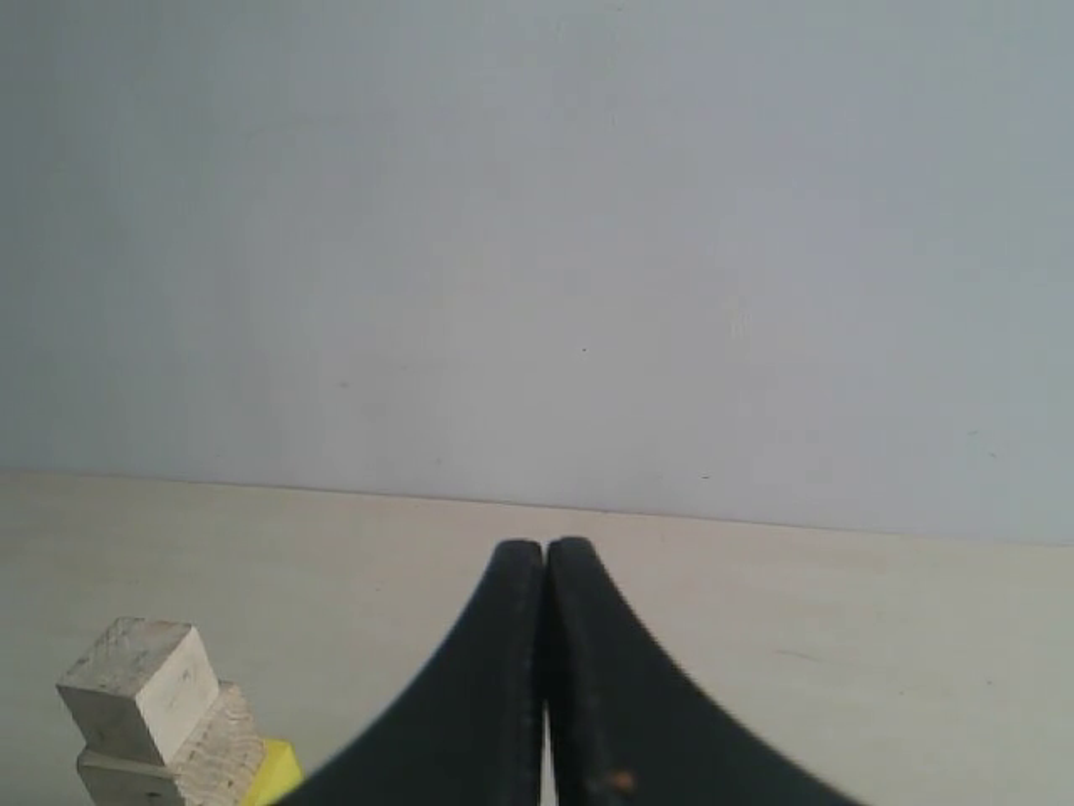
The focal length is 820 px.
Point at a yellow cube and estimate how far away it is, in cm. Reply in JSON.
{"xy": [277, 773], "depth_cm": 40.5}
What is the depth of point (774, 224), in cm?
57.0
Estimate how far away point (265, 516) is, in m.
0.81
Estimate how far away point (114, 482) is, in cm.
90.1
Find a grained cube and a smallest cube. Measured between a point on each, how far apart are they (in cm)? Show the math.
Grained cube: at (198, 763), depth: about 35.7 cm
Smallest cube: at (143, 685), depth: about 33.0 cm
Difference across the image: about 4.5 cm
Depth difference = 35.7 - 33.0 = 2.7 cm
Distance = sqrt(difference across the image^2 + depth difference^2) = sqrt(4.5^2 + 2.7^2) = 5.2 cm
